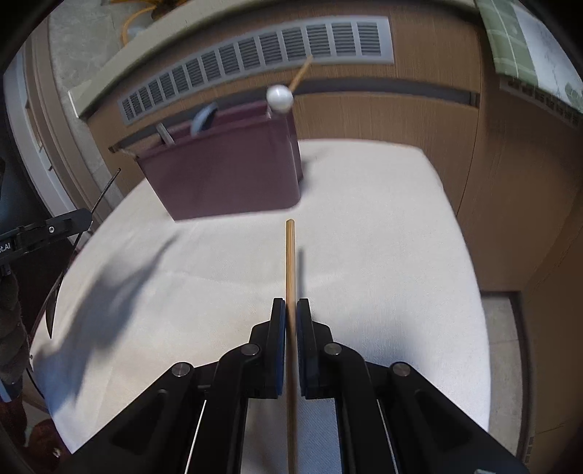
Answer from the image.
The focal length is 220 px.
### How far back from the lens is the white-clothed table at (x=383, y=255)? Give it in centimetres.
roughly 17.5 centimeters

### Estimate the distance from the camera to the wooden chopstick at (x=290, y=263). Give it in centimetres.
roughly 14.5 centimeters

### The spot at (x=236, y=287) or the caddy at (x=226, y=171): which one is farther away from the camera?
the caddy at (x=226, y=171)

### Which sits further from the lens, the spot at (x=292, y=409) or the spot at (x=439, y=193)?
the spot at (x=439, y=193)

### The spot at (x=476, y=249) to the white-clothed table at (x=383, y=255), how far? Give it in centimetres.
roughly 43.9 centimeters

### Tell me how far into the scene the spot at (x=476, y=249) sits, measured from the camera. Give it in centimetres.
roughly 40.5 centimeters

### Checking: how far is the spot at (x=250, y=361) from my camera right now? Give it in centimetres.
roughly 7.1 centimeters

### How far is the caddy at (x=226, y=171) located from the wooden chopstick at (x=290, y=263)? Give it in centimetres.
roughly 12.4 centimeters

